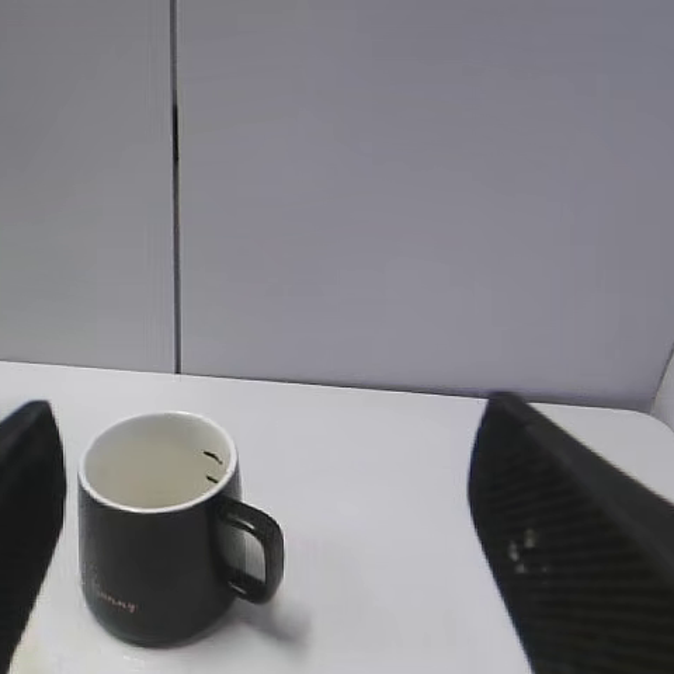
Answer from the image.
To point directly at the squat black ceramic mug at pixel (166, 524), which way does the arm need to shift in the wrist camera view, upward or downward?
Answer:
down
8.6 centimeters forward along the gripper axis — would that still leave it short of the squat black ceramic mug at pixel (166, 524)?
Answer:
yep
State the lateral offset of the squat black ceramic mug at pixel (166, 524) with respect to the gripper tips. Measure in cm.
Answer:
4.6 to the left
